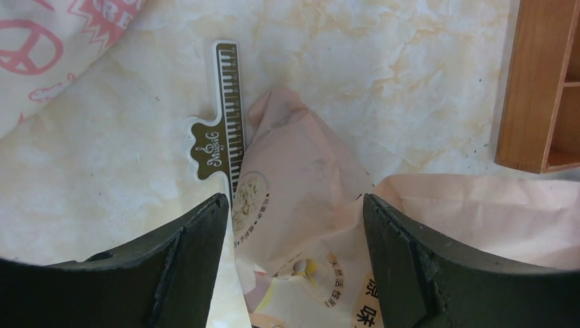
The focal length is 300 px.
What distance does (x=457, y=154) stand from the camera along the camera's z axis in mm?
317

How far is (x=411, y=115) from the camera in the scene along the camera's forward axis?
11.15 inches

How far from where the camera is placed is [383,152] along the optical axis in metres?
0.282

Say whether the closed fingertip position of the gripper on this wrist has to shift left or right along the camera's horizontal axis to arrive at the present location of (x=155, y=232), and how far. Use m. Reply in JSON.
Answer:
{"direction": "left", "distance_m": 0.046}

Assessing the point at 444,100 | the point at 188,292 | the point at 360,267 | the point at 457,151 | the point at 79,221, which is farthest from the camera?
the point at 457,151

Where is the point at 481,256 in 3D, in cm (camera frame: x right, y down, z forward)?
(4.8, 2.4, 7.5)

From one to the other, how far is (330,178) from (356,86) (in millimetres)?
131

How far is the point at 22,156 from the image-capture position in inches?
7.40

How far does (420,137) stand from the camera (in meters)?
0.293

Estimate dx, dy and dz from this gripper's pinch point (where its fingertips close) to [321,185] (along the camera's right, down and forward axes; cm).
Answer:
(1.4, -0.8, 0.4)

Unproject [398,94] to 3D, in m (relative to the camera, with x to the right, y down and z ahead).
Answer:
(0.096, -0.064, 0.273)

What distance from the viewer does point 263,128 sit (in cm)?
22.4

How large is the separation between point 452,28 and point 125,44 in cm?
27.7

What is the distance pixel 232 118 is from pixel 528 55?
299 millimetres

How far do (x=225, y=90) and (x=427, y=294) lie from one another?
18.8cm

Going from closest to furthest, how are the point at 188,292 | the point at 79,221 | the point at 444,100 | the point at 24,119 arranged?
the point at 188,292
the point at 24,119
the point at 79,221
the point at 444,100

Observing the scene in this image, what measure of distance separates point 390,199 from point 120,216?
0.628ft

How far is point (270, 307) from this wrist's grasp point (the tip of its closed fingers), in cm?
5.8

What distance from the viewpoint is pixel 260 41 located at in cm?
22.1

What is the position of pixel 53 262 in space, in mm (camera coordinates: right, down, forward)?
(-172, 70, 208)

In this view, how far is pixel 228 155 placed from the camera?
22.3cm

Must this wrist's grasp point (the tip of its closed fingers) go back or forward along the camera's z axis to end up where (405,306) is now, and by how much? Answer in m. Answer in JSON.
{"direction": "back", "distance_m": 0.056}

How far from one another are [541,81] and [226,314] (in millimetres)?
373

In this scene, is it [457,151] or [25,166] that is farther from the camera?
[457,151]

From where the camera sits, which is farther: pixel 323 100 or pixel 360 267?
pixel 323 100

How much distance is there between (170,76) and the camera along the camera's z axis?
20.6cm

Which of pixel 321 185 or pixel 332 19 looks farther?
pixel 332 19
